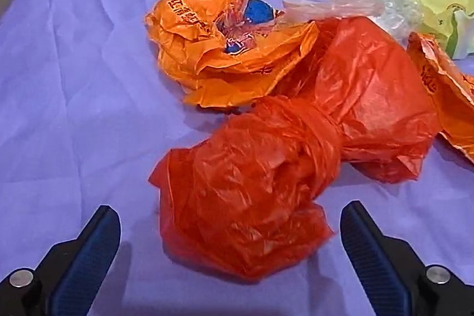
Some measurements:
To place the purple cloth @ (49,108) at the red bag @ (299,164), the robot would have to move it horizontally to the right in the image.
With the orange bag @ (227,53) as the reference, the red bag @ (299,164) lies to the right in the picture.
the depth move for the purple cloth @ (49,108) to reach the red bag @ (299,164), relative to the camera, is closer
In image terms, the vertical direction the purple cloth @ (49,108) must move to reach the orange bag @ (227,53) is up.
Sliding the red bag @ (299,164) over to the orange bag @ (227,53) would move it in the image in this vertical direction: up.
